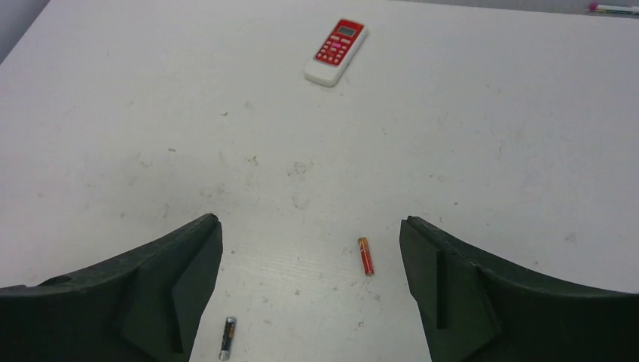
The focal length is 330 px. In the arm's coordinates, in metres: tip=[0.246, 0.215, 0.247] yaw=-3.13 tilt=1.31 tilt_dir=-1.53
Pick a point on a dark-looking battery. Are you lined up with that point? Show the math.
Dark-looking battery: at (231, 320)
Spot straight below the gripper: (334, 288)
Error right in the picture ≈ -0.115 m
Error up in the picture ≈ -0.036 m
Picture right, in the arm's axes = (cos(yaw), sin(yaw)) = (cos(-3.13), sin(-3.13)) = (-1.000, -0.012)
Picture up, in the arm's axes = (-sin(yaw), cos(yaw)) = (0.012, -1.000)
Move = error right × picture right + error up × picture up = -0.115 × (-1.000, -0.012) + (-0.036) × (0.012, -1.000) = (0.115, 0.037) m
New position = tip + move = (0.246, 0.215) + (0.115, 0.037) = (0.361, 0.252) m
Distance to move = √(0.115² + 0.037²) = 0.121 m
Lined up (within 0.02 m)? 0.121 ≥ 0.02, so no
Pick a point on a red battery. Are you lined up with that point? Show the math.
Red battery: at (362, 240)
Spot straight below the gripper: (334, 288)
Error right in the picture ≈ 0.035 m
Error up in the picture ≈ 0.053 m
Picture right, in the arm's axes = (cos(yaw), sin(yaw)) = (cos(-3.13), sin(-3.13)) = (-1.000, -0.012)
Picture up, in the arm's axes = (-sin(yaw), cos(yaw)) = (0.012, -1.000)
Move = error right × picture right + error up × picture up = 0.035 × (-1.000, -0.012) + 0.053 × (0.012, -1.000) = (-0.034, -0.053) m
New position = tip + move = (0.246, 0.215) + (-0.034, -0.053) = (0.212, 0.162) m
Distance to move = √((-0.034)² + (-0.053)²) = 0.063 m
Lined up (within 0.02 m)? 0.063 ≥ 0.02, so no
